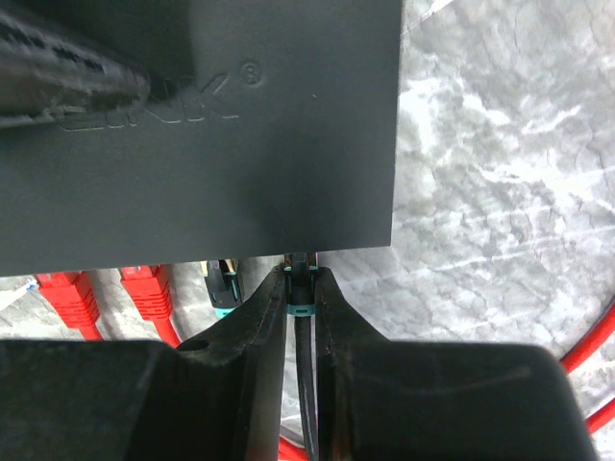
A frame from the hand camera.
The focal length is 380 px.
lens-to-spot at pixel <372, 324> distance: 0.164 metres
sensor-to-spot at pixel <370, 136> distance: 0.104 metres
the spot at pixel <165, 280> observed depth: 0.143 metres
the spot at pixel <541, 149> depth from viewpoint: 0.132 metres
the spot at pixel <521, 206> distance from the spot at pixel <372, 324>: 0.076 metres
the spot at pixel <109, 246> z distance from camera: 0.117 metres
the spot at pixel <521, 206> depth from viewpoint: 0.142 metres
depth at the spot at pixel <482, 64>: 0.118 metres
